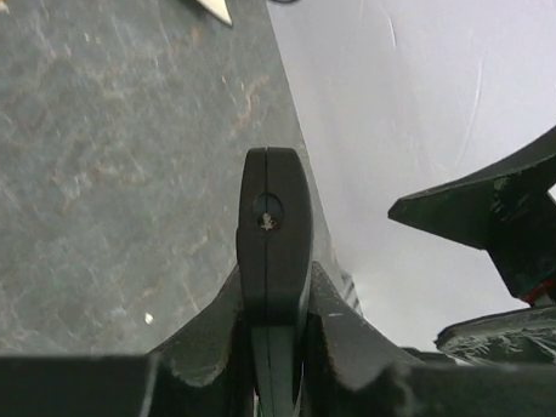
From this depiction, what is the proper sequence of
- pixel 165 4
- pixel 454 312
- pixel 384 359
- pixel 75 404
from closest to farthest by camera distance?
pixel 75 404
pixel 384 359
pixel 165 4
pixel 454 312

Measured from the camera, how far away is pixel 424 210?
26.0cm

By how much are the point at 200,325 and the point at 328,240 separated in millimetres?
655

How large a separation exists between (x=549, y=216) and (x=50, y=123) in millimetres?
287

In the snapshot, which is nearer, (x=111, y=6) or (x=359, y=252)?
(x=111, y=6)

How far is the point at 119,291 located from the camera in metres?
0.30

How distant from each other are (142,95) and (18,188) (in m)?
0.15

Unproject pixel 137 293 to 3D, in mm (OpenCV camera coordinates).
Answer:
(-92, 56, 313)

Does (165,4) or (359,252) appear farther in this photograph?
(359,252)

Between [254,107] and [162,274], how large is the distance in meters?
0.30

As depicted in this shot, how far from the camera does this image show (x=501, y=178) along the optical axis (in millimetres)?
252

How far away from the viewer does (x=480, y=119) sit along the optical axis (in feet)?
2.27

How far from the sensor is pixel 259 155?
0.09 meters

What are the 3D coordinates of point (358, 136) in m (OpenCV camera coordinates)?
(0.127, -0.113, 0.747)

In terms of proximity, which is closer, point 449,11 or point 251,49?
point 251,49

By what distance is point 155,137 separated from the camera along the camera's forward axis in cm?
37.2

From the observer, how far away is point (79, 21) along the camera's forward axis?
0.32 meters

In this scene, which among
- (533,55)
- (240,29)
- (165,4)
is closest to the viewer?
(165,4)

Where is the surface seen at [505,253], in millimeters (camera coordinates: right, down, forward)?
(134, 27, 276)

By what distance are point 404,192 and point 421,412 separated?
2.431ft

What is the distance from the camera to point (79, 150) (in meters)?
0.29

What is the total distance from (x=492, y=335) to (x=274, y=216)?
14.1 cm

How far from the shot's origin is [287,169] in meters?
0.09
